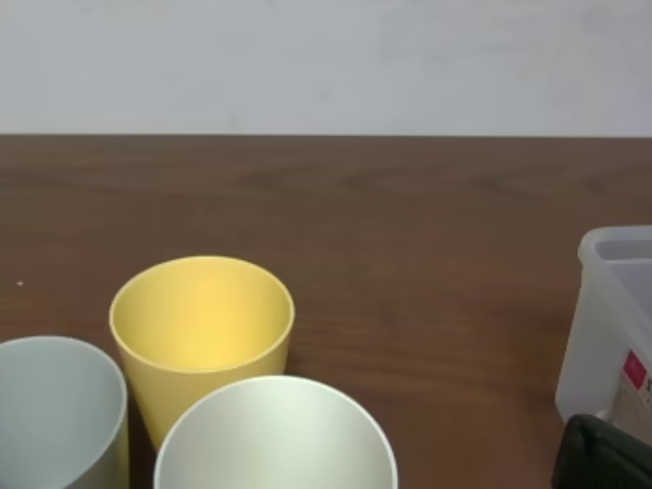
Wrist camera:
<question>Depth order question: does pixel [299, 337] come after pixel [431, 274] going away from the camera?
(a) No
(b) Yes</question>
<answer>(a) No</answer>
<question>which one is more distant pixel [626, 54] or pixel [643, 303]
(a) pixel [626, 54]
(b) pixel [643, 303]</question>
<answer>(a) pixel [626, 54]</answer>
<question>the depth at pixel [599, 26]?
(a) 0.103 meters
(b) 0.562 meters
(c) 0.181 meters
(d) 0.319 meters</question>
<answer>(b) 0.562 meters</answer>
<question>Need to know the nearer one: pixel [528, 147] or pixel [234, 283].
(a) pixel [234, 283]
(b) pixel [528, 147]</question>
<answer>(a) pixel [234, 283]</answer>
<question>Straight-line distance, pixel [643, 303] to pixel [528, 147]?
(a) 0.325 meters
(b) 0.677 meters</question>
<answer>(a) 0.325 meters</answer>
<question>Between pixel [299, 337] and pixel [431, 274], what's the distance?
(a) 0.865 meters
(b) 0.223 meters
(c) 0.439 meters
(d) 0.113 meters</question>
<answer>(d) 0.113 meters</answer>
